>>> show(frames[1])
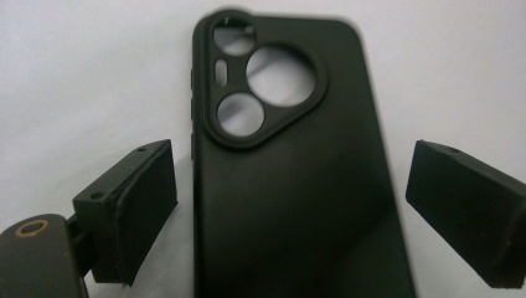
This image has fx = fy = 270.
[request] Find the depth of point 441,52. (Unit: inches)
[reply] 5.6 inches.
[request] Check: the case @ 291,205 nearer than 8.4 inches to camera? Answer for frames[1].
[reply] Yep.
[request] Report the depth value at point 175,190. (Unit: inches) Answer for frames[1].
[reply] 3.9 inches.
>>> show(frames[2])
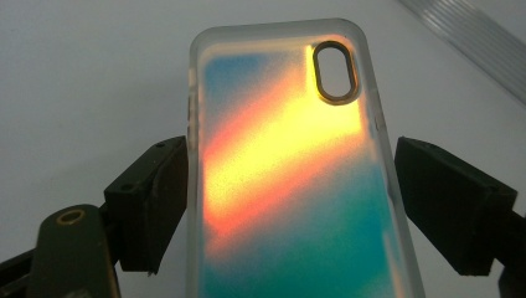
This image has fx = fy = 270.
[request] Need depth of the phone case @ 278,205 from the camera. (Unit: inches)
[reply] 3.3 inches.
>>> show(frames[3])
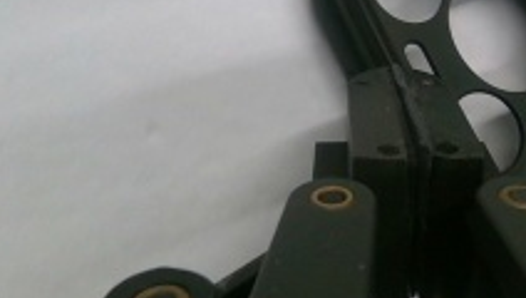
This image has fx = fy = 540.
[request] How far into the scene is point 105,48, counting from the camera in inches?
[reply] 4.3 inches.
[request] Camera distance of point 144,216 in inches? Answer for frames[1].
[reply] 2.8 inches.
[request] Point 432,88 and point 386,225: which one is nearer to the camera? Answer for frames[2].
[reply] Point 386,225.
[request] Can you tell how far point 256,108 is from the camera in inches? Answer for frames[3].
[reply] 4.5 inches.
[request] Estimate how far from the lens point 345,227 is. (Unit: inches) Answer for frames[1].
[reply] 3.7 inches.
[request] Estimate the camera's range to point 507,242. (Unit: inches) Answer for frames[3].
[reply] 2.5 inches.
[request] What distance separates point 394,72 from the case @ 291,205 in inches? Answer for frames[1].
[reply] 3.5 inches.
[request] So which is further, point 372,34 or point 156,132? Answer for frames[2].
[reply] Point 372,34.
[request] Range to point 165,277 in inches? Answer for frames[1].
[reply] 3.7 inches.
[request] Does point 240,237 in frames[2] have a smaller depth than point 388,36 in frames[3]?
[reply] Yep.
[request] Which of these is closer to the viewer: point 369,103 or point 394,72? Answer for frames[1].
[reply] Point 369,103.
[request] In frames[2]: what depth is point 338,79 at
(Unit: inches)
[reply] 3.9 inches.
